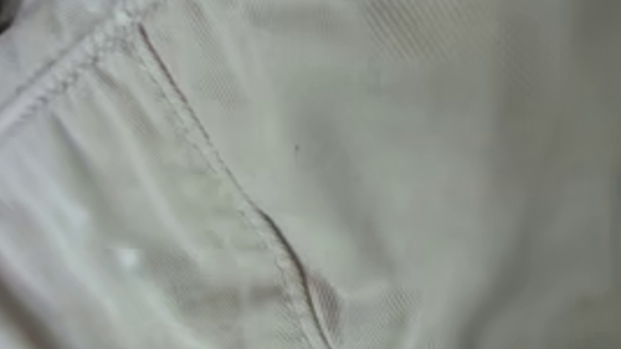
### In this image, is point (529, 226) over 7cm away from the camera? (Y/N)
Y

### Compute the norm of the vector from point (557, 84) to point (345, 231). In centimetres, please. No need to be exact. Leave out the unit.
4

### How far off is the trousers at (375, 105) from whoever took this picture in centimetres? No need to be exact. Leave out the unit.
10

